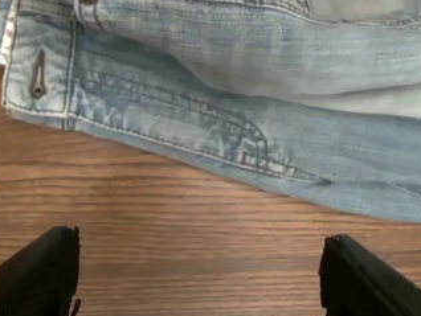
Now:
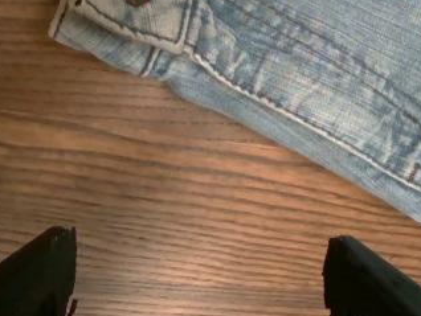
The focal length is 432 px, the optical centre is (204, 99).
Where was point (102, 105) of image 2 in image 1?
[54, 146]
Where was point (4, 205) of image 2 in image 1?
[0, 222]
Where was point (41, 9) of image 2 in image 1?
hidden
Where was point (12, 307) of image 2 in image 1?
on the gripper
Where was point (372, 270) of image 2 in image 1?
on the gripper
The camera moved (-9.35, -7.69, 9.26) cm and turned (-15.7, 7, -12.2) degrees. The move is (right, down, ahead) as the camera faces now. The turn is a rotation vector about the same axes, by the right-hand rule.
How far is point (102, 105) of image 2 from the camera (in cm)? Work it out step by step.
Match in image 1: (54, 146)
Lens distortion: small
Without the rotation = (54, 146) rotated by (15.7, -7, 12.2) degrees = (-6, -15)
Parallax in y = -15 - 105 = -120 px
Pixels from centre = -15 - 99 = -114 px
Depth = (focal length * move down - pixels from centre * move ahead) / parallax = (432 * (-7.69) - (-114) * 9.26) / (-120) = (-3322.08 - (-1055.64)) / (-120) = -2266.44 / (-120) = 18.9 cm
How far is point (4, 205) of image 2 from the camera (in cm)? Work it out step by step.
Match in image 1: (0, 222)
Lens distortion: small
Without the rotation = (0, 222) rotated by (15.7, -7, 12.2) degrees = (-72, 52)
Parallax in y = 52 - 205 = -153 px
Pixels from centre = 52 - 99 = -47 px
Depth = (focal length * move down - pixels from centre * move ahead) / parallax = (432 * (-7.69) - (-47) * 9.26) / (-153) = (-3322.08 - (-435.22)) / (-153) = -2886.86 / (-153) = 18.9 cm
